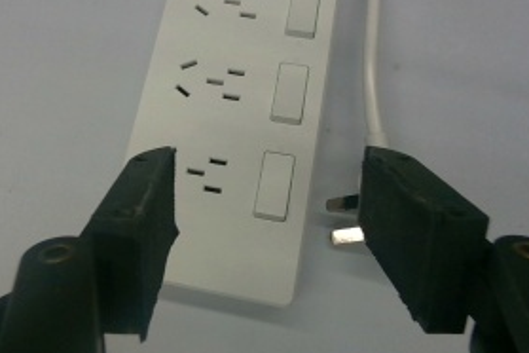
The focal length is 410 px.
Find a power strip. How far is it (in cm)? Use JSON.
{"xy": [232, 93], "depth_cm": 19.3}
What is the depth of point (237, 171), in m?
0.183
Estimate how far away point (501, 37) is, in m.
0.217
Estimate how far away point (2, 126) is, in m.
0.225
